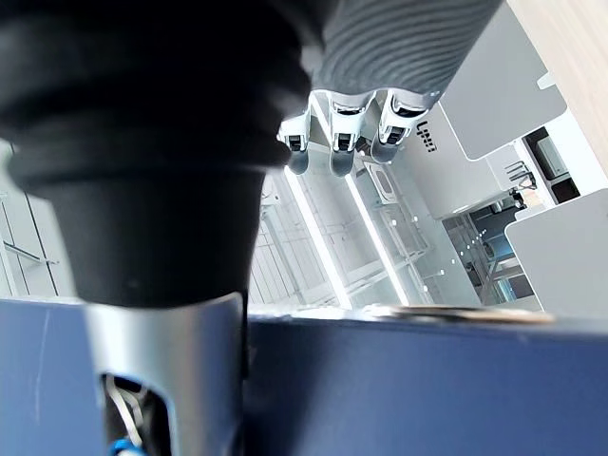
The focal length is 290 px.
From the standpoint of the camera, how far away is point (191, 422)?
6.6cm

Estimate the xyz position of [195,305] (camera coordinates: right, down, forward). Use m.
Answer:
(-0.022, 0.015, 0.063)

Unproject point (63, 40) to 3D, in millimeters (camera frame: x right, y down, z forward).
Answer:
(-37, -32, 45)

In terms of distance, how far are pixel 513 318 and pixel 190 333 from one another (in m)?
0.075

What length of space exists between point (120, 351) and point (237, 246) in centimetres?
3.4

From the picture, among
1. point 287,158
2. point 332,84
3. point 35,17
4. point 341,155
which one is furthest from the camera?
point 341,155

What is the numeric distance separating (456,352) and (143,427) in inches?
2.99

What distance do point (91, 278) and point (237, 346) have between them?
3.6cm

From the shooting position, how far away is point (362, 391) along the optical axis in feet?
0.261

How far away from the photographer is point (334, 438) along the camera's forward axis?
0.082m

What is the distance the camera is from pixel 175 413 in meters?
0.065

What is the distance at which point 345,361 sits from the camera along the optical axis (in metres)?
0.083

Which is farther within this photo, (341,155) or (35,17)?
(341,155)

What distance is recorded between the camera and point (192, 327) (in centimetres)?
6.4

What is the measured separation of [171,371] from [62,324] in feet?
0.448

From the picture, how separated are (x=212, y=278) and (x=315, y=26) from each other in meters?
0.059

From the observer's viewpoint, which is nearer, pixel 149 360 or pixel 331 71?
pixel 149 360

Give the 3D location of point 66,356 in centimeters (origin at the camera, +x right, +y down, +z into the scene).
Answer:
(-12.6, 6.5, 15.7)

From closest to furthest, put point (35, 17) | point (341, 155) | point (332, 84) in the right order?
point (35, 17), point (332, 84), point (341, 155)

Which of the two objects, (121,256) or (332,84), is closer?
(121,256)

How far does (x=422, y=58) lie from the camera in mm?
90

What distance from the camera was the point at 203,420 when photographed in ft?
0.222

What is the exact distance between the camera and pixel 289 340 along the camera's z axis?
0.287ft
